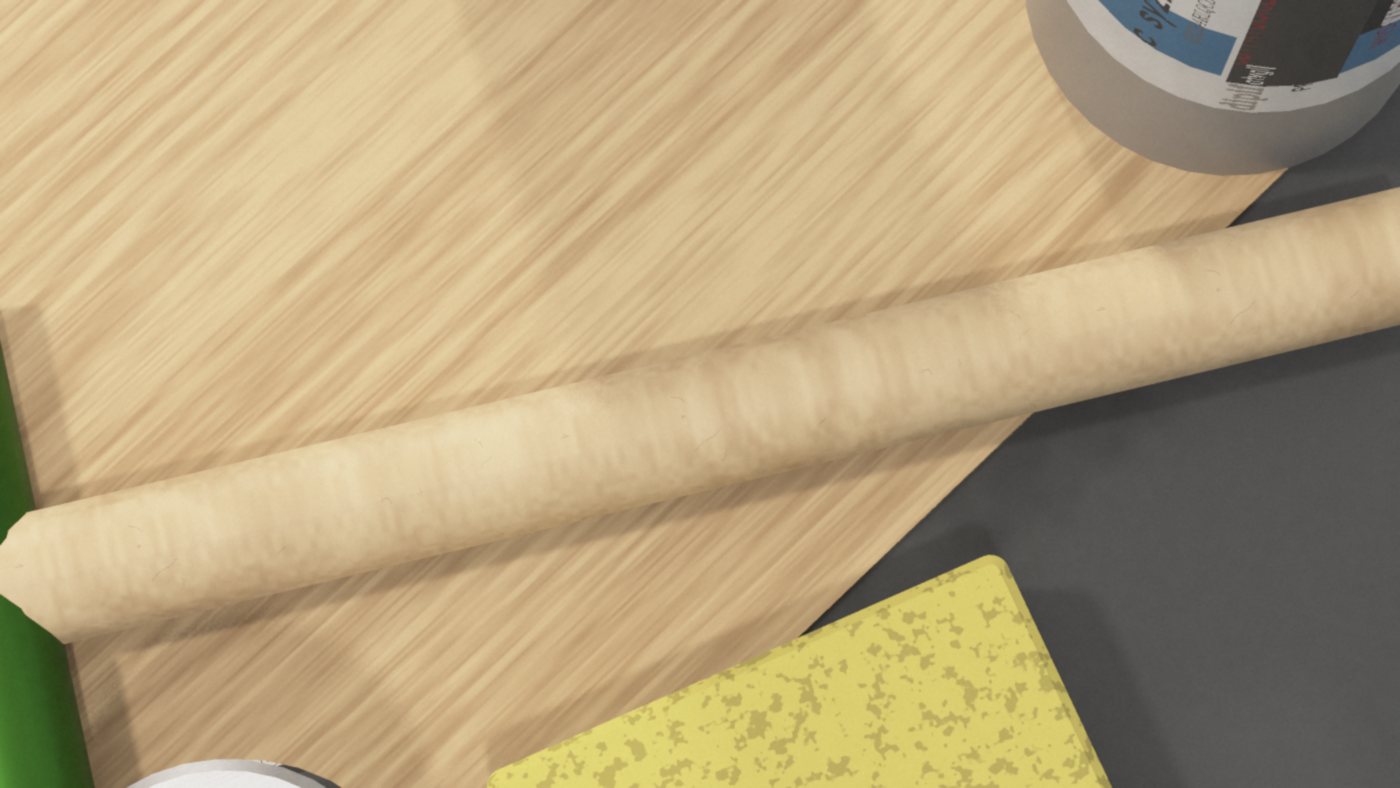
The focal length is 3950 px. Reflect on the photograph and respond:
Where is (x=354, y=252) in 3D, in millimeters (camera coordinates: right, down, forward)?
(-64, -26, 735)

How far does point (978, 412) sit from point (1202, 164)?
6.8 centimetres

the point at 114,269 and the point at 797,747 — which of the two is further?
the point at 114,269

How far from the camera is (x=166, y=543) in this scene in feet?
2.283

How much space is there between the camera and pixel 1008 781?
68.0cm

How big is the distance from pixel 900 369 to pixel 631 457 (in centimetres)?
5.0

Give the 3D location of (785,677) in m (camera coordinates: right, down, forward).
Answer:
(0.015, 0.049, 0.684)

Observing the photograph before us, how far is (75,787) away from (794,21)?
0.644 feet

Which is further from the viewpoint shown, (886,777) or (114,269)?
(114,269)

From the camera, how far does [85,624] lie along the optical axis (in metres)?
0.699

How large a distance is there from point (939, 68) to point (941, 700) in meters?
0.129

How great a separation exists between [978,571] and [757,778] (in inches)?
2.09

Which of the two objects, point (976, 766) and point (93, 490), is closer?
point (976, 766)

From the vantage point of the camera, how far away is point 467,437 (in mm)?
701

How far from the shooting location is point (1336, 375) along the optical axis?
2.401 feet

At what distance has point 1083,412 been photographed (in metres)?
0.730

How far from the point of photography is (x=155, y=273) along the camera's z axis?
28.88 inches

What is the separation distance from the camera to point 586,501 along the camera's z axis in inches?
27.71

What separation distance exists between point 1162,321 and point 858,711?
0.091m

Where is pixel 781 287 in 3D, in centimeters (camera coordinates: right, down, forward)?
(1.5, -2.0, 73.3)

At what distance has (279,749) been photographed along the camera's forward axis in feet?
2.340
